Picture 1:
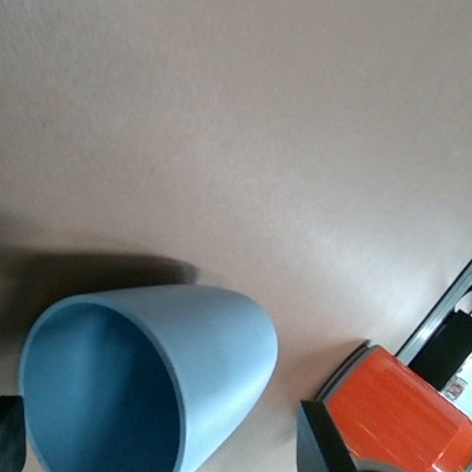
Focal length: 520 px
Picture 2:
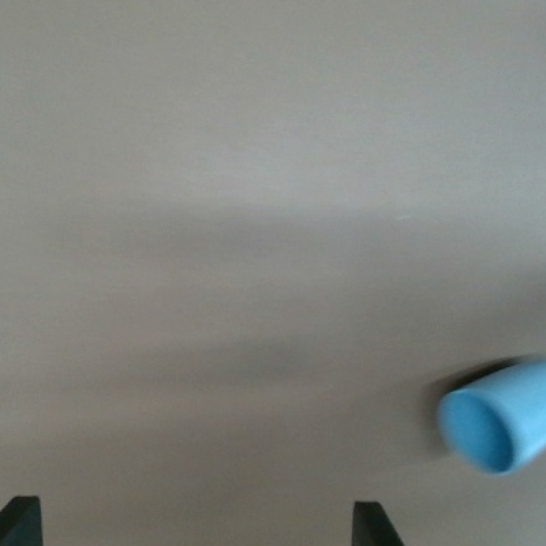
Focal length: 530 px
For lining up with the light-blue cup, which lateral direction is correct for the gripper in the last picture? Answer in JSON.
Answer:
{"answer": "right"}
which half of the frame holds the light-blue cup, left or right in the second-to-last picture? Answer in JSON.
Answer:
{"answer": "left"}
